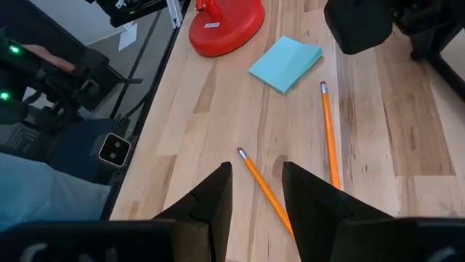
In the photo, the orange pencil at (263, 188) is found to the right of the gripper.
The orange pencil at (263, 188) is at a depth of 25.8 centimeters.
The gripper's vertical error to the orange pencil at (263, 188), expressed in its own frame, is 9.3 centimeters down.
